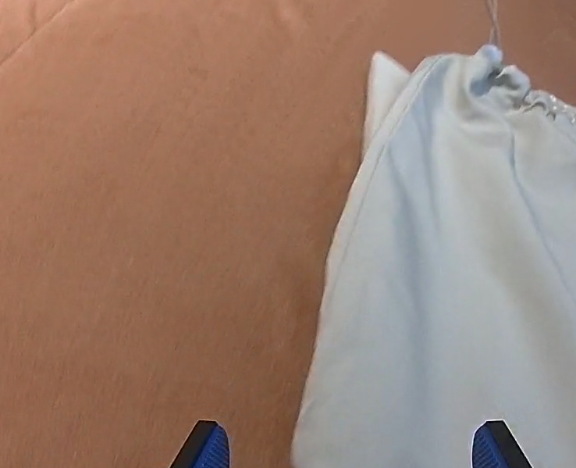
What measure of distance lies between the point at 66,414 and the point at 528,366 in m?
0.175

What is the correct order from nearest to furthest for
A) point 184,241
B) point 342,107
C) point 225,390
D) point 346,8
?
point 225,390, point 184,241, point 342,107, point 346,8

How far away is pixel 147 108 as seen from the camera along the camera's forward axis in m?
0.216

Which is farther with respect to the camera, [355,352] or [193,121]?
[193,121]

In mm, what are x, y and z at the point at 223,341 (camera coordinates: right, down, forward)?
(-23, 37, 165)

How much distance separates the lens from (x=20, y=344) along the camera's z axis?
14.5 centimetres

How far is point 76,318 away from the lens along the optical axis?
0.509 ft

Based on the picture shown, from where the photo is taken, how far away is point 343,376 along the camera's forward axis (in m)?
0.146

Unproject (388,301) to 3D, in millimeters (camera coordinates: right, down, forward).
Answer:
(36, 24, 168)

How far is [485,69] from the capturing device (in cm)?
27.1

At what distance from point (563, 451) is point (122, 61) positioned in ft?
0.904

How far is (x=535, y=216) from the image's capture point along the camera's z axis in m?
0.225

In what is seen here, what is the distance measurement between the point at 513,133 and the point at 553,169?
0.033 m

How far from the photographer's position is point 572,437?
159mm

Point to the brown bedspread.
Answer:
(31,152)

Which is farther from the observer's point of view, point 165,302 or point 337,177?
point 337,177

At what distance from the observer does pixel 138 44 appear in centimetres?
24.2

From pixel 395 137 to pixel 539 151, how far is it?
4.25 inches
